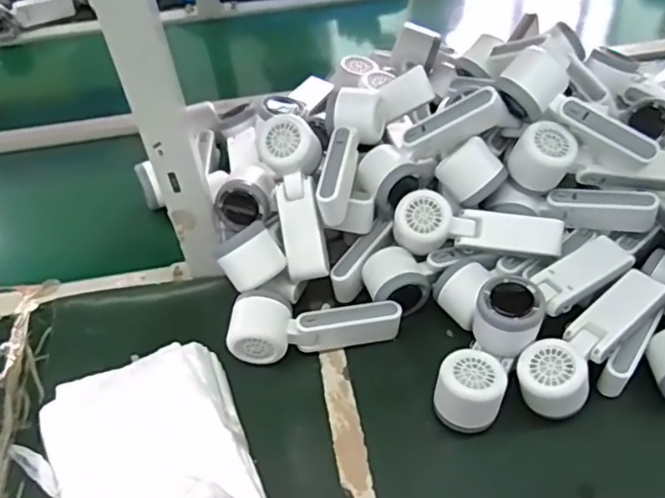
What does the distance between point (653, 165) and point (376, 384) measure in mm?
353

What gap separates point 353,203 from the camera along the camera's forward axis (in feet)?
2.026

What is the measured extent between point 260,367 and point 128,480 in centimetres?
16.0

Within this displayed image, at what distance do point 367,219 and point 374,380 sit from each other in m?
0.169

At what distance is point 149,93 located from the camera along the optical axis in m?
0.516

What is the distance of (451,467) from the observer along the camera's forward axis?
506 mm

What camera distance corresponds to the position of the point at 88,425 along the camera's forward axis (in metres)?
0.510

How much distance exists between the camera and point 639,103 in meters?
0.662

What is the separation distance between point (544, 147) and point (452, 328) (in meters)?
0.199

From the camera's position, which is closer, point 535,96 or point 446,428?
point 446,428

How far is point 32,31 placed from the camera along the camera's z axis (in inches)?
45.19

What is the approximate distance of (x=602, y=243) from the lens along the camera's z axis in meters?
0.573

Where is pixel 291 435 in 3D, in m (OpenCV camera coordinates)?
(-0.037, 0.172, 0.535)

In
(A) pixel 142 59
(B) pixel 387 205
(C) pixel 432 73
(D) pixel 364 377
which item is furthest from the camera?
(C) pixel 432 73

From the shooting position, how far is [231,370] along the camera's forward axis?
57.2 centimetres

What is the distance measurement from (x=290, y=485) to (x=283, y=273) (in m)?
0.211

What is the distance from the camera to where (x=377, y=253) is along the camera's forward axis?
62.5 centimetres

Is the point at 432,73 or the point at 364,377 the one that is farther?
the point at 432,73

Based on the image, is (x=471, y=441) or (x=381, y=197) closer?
(x=471, y=441)

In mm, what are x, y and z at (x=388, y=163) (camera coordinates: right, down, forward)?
(60, -87, 631)

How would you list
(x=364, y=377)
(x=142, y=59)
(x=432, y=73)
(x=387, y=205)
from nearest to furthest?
(x=142, y=59) < (x=364, y=377) < (x=387, y=205) < (x=432, y=73)

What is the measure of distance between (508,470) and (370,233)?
27.8 centimetres

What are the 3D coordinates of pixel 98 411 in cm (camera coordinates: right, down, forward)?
(-20.6, 14.5, 51.9)
